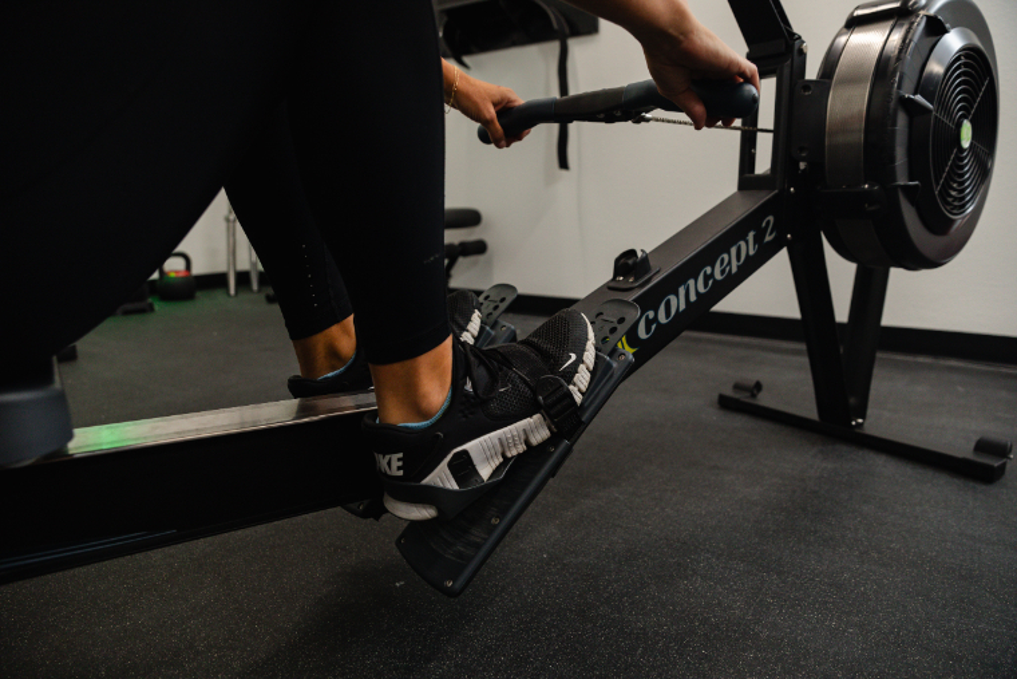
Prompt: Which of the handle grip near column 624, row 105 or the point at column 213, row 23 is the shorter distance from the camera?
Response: The point at column 213, row 23

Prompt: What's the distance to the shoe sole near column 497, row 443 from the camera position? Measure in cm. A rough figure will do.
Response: 82 centimeters

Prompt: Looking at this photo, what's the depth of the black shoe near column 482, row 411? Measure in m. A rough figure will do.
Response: 0.80 meters

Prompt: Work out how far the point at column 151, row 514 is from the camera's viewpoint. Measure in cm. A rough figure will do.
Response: 75 centimeters

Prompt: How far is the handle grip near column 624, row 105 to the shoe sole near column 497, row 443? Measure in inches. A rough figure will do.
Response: 19 inches

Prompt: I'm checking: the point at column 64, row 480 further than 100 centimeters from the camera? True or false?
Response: False

